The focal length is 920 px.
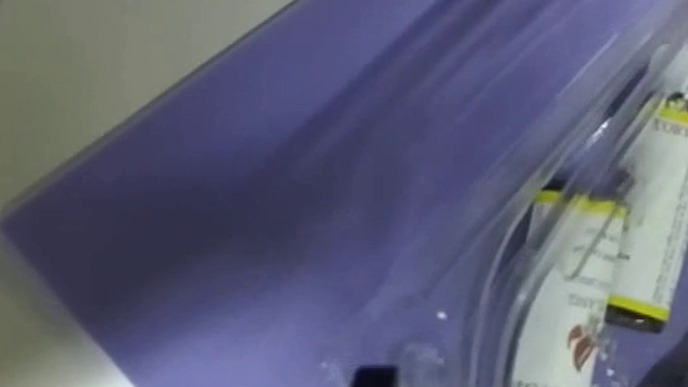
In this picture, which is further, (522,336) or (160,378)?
(522,336)

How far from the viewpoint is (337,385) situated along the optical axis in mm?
229

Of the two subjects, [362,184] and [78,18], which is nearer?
[78,18]

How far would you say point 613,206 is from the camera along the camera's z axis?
0.24m

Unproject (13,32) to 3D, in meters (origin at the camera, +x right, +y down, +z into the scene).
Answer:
(-0.063, -0.031, 0.197)

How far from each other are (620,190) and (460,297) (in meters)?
0.05

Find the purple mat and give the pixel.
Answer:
[197,233]

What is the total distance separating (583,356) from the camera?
230 mm

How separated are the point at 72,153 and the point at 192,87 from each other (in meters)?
0.03

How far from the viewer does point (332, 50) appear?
8.97 inches

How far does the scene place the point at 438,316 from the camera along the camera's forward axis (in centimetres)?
23.9

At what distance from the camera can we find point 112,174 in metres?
0.20

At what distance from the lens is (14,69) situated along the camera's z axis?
0.646ft

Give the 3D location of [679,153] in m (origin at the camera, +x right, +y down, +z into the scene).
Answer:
(0.092, -0.011, 0.245)

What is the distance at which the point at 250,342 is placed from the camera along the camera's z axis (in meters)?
0.22

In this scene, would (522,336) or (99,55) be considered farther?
(522,336)

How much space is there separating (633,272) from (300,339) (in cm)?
9.2

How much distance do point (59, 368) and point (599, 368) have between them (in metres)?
0.15
